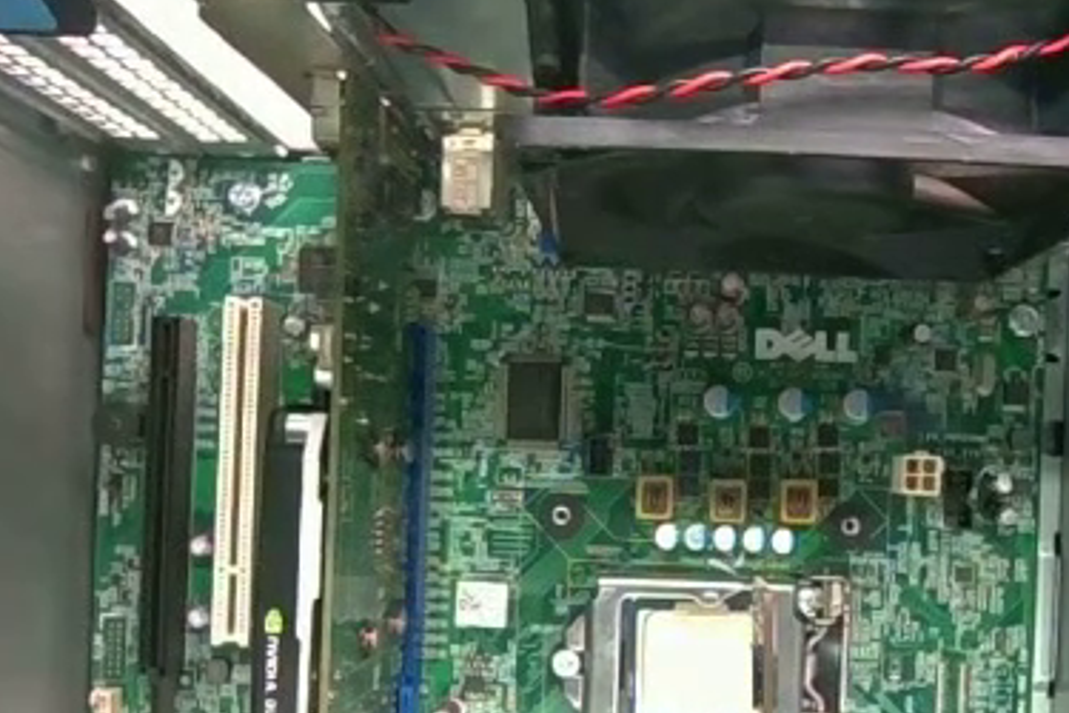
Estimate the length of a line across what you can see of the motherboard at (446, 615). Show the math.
True size ≈ 24.1 cm
Endpoints: (96, 593), (1026, 653)
Size in pixels = sqrt((1026 - 96)^2 + (653 - 593)^2) = 932 px
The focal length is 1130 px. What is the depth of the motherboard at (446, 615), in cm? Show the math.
Depth = focal length * true size / size in pixels = 1130 * 24.1 / 932 = 29.2 cm
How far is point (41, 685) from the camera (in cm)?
27.1
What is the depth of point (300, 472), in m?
0.219
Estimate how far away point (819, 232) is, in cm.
20.6
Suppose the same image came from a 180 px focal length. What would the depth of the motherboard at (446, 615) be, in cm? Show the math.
Depth = focal length * true size / size in pixels = 180 * 24.1 / 932 = 4.7 cm
